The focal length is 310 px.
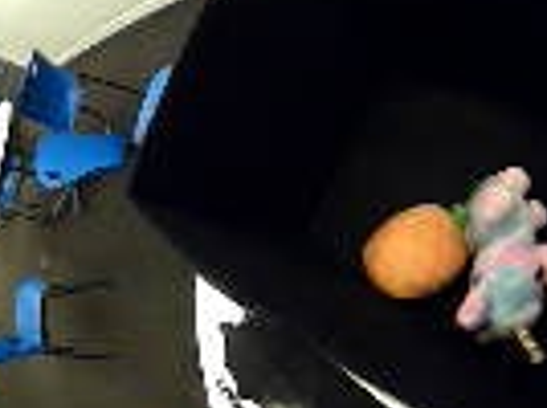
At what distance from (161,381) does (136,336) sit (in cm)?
31.2

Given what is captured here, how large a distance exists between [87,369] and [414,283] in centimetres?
225.2

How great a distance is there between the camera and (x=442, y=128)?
0.354 meters

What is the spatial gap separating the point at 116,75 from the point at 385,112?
270.8cm

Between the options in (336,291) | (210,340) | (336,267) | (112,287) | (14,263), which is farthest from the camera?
(14,263)

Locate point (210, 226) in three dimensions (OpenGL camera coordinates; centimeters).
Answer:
(-4.5, -1.6, -21.5)

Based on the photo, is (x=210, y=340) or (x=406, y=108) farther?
(x=210, y=340)

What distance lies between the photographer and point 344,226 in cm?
37.9

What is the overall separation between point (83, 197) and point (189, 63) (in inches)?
96.19

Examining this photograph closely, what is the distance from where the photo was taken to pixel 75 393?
5.501 ft

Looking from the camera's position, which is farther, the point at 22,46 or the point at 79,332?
the point at 22,46

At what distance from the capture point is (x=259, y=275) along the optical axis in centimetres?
15.9

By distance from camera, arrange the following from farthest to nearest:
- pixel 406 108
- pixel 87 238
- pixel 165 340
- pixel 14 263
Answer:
pixel 14 263
pixel 87 238
pixel 165 340
pixel 406 108

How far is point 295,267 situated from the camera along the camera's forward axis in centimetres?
21.4

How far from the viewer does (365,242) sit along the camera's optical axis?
36.2 centimetres

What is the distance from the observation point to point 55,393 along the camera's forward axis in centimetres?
178.0

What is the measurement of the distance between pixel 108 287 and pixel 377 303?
6.479 ft

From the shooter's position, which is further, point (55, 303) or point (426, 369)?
point (55, 303)

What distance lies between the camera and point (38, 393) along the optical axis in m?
1.880

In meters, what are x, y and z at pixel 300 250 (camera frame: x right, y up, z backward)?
(0.026, -0.044, -0.288)

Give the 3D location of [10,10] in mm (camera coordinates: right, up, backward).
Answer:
(-2411, 2002, -1949)

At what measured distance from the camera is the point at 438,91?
357mm

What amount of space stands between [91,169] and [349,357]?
30.03 inches
